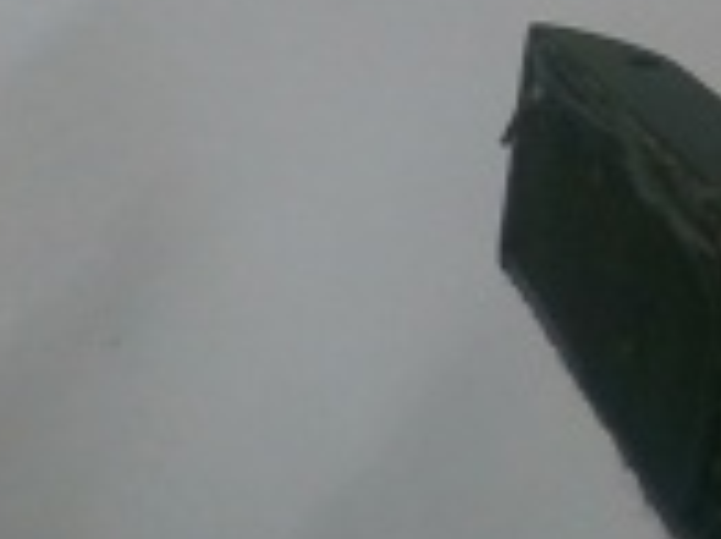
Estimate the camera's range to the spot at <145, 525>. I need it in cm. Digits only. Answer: 15.9
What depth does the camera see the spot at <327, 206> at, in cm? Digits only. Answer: 18.1
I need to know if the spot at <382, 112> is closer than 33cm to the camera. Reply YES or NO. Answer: YES
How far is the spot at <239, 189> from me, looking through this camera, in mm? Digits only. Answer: 176
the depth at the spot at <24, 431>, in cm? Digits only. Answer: 15.6
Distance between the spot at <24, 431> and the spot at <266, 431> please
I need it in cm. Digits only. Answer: 3.3
